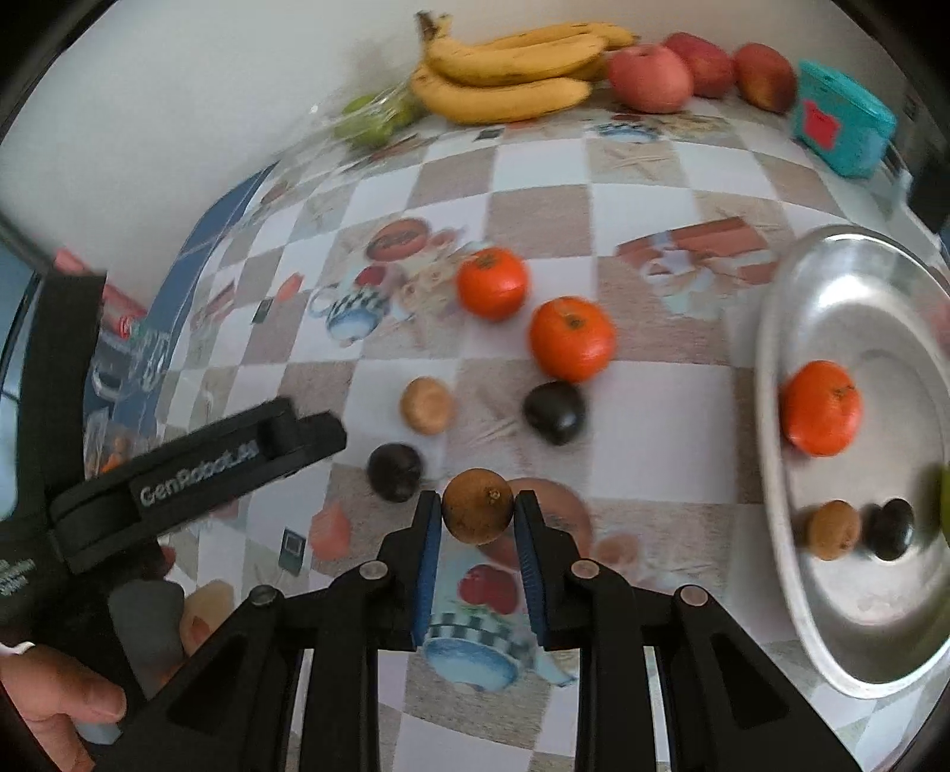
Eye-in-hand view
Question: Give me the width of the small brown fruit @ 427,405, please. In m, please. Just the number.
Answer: 0.024

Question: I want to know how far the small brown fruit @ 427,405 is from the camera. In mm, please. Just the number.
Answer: 156

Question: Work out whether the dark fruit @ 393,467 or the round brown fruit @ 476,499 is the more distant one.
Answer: dark fruit

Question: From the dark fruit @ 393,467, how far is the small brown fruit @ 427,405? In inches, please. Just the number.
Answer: 1.2

